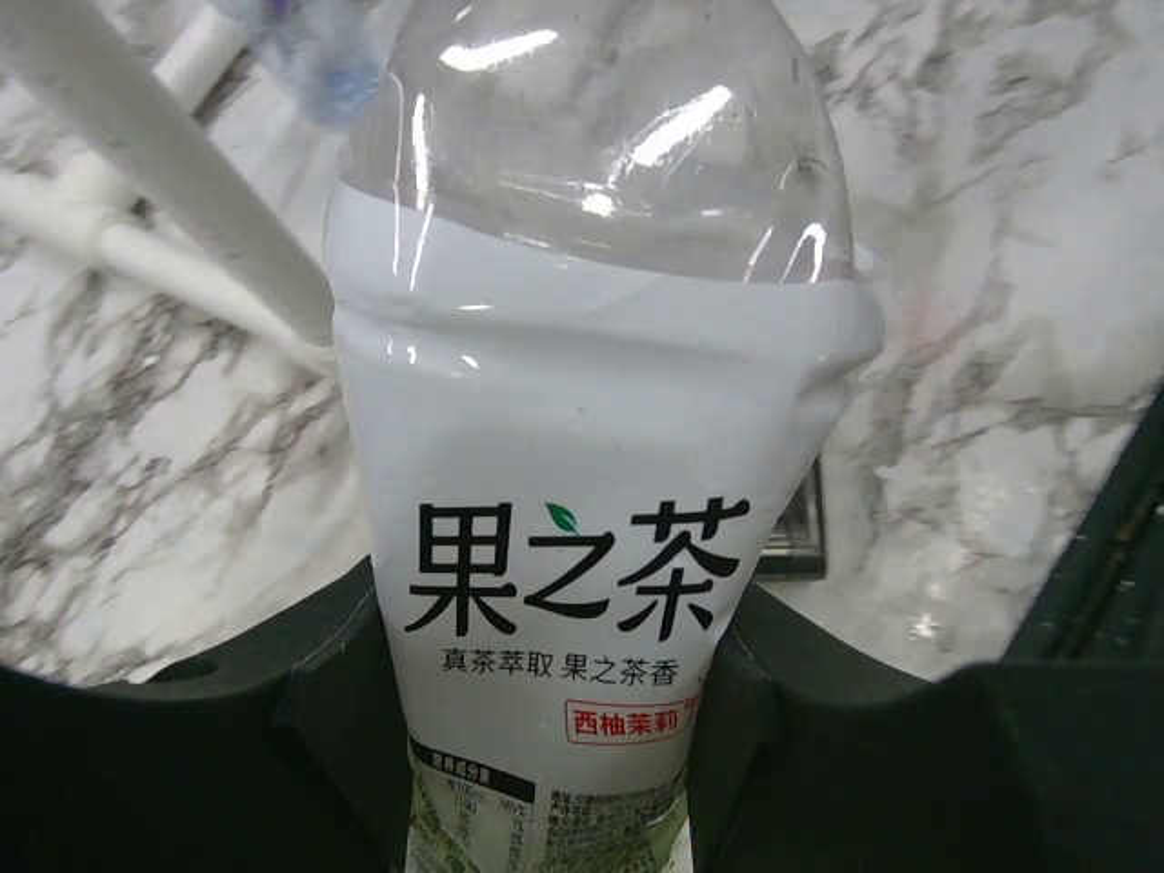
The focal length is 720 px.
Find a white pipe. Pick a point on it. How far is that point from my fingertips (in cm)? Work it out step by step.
Where the fingertips would meet: at (555, 535), depth ≈ 14.9 cm
White pipe: at (66, 53), depth ≈ 15.6 cm
Ahead = object depth − fingertip depth = 15.6 − 14.9 = 0.7 cm
Right of the fingertips ≈ -10.9 cm
Down from the fingertips ≈ -10.6 cm
Total distance = √(ahead² + right² + down²) = √(0.7² + (-10.9)² + (-10.6)²) = 15.2 cm
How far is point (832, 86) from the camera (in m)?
0.359
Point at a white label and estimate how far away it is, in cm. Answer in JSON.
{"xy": [588, 437], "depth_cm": 7.7}
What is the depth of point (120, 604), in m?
0.327
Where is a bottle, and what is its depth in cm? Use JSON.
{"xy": [608, 319], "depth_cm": 7.2}
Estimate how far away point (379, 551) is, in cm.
9.1
